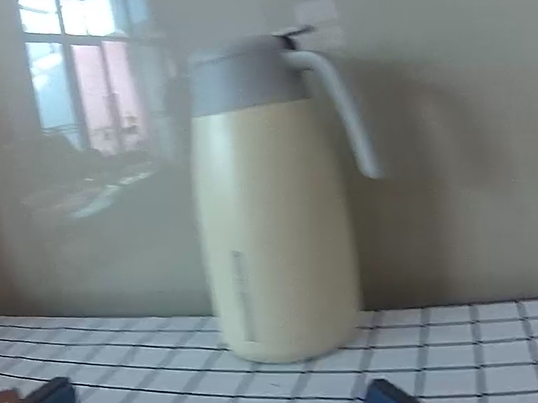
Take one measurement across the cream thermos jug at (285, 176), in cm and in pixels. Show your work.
Real span ≈ 26.7 cm
Opposite edges: (268, 36), (309, 356)
Span in pixels = sqrt((309 - 268)^2 + (356 - 36)^2) = 323 px
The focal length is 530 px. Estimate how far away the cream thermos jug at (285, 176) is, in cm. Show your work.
Distance = focal length * real span / span in pixels = 530 * 26.7 / 323 = 43.8 cm
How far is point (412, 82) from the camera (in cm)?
46.3
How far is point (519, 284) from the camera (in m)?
0.473
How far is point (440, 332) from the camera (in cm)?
43.7
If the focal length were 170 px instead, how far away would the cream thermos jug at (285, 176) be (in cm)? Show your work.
Distance = focal length * real span / span in pixels = 170 * 26.7 / 323 = 14.1 cm
